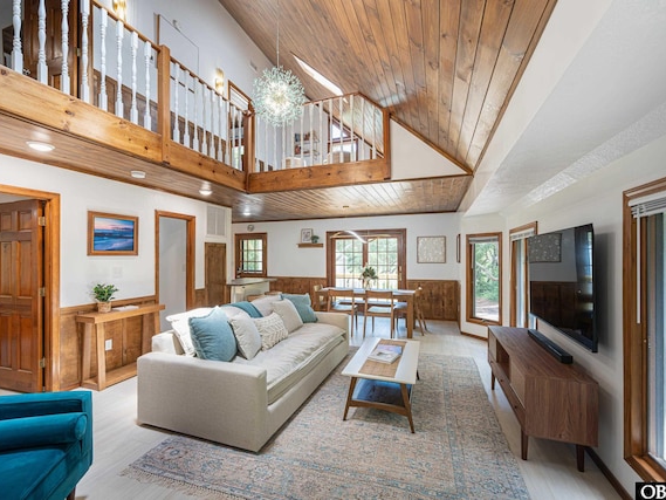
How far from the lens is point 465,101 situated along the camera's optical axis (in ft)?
7.91

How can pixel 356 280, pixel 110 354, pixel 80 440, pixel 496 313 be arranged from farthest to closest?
pixel 356 280 → pixel 496 313 → pixel 110 354 → pixel 80 440

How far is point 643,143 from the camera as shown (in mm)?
1747

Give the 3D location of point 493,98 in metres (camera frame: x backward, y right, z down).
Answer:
(-2.15, 1.09, -1.03)

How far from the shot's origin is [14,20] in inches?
76.1

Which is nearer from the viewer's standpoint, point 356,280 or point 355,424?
point 355,424

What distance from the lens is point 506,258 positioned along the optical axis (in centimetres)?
471

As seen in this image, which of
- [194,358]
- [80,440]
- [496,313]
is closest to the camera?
[80,440]

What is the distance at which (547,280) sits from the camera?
112 inches

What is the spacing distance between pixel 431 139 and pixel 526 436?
294 centimetres

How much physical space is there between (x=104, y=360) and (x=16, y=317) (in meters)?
0.93

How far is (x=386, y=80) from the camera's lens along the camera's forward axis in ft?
9.74

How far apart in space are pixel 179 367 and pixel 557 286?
10.2 ft

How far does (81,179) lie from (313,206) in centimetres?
346

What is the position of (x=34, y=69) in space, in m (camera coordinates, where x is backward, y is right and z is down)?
(-3.03, -3.06, -1.84)

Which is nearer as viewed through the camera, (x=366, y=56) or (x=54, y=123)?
(x=54, y=123)

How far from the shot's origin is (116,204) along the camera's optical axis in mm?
3579

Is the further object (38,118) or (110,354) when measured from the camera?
(110,354)

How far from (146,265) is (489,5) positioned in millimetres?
4271

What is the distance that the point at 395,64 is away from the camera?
259cm

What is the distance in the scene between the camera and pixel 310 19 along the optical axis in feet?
10.1

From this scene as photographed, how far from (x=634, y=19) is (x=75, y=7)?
432 centimetres

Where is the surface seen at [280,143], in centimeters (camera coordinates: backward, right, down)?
(-669, -117, -233)
